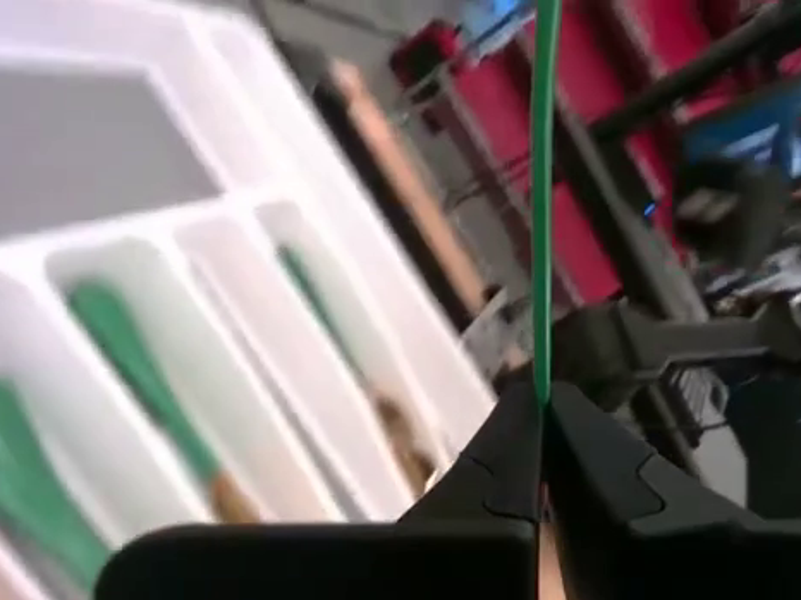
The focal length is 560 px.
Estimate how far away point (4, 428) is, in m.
0.190
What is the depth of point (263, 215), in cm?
32.9
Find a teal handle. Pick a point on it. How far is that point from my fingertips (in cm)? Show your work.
Where the fingertips would meet: pixel (535, 412), depth: about 11.0 cm
Teal handle: pixel (95, 301), depth: about 23.5 cm
Ahead = object depth - fingertip depth = 23.5 - 11.0 = 12.5 cm
Right of the fingertips: about -17.6 cm
Down from the fingertips: about -2.5 cm
Distance = sqrt(ahead^2 + right^2 + down^2) = sqrt(12.5^2 + (-17.6)^2 + (-2.5)^2) = 21.7 cm
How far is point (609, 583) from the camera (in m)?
0.063
